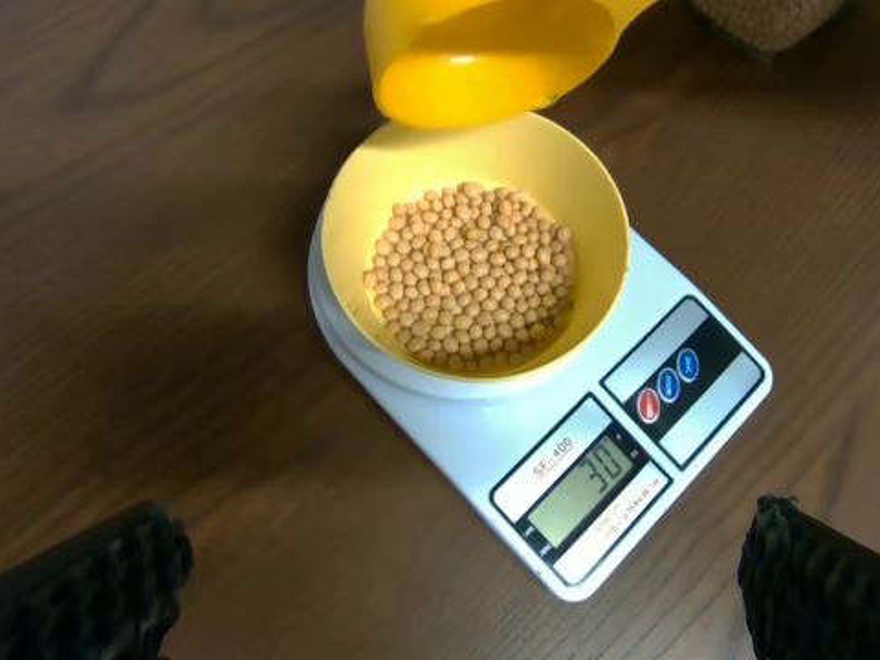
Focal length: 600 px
Q: Tell me whether the pale-yellow bowl at (521, 154) is left or right of the end effector. Tell me briefly.
A: Right for the pale-yellow bowl at (521, 154).
Q: How far should the hand move laterally to line up with the white scale at (572, 450) (cm)? Answer in a sentence.
A: I'd say 4.6 centimetres right.
Q: How far does the hand need to go straight ahead to be even with the pale-yellow bowl at (521, 154) (cm)? Answer in a sentence.
A: It's 20.3 centimetres.
